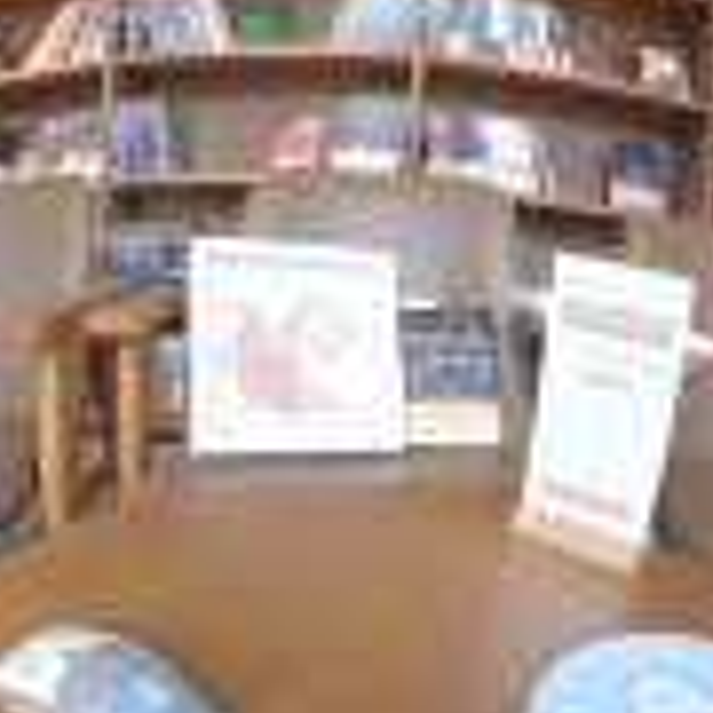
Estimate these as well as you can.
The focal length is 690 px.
distance between point (x=447, y=233) and point (x=685, y=3) (cm) = 144.1
3D distance between point (x=130, y=130) and point (x=629, y=701) (cm) = 195.6
point (x=447, y=233) depth (cm) = 110.3
point (x=75, y=202) vs point (x=685, y=3) nearer = point (x=75, y=202)
depth to point (x=130, y=130) (cm) = 188.1
